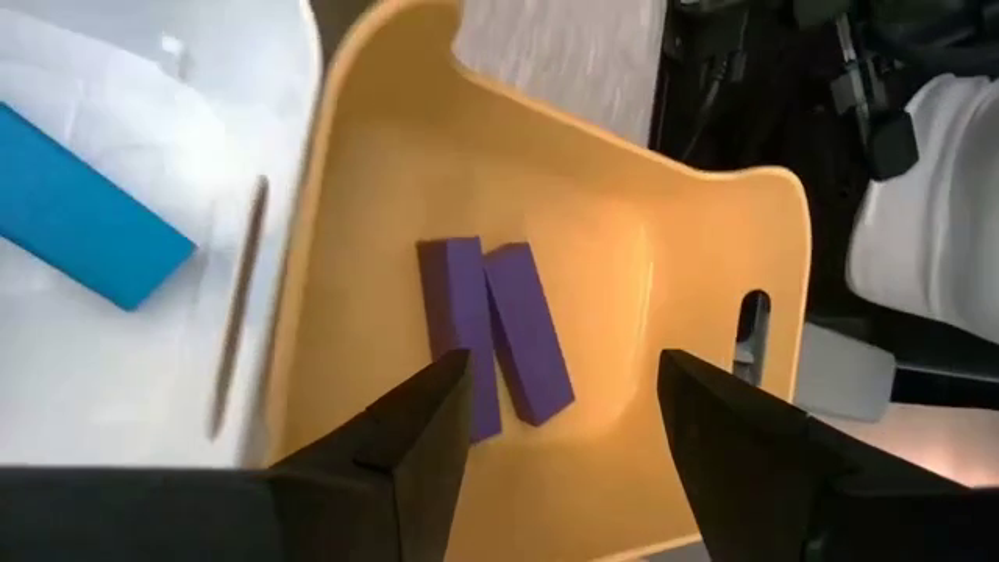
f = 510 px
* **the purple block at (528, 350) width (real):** 25 millimetres
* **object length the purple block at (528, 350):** 71 millimetres
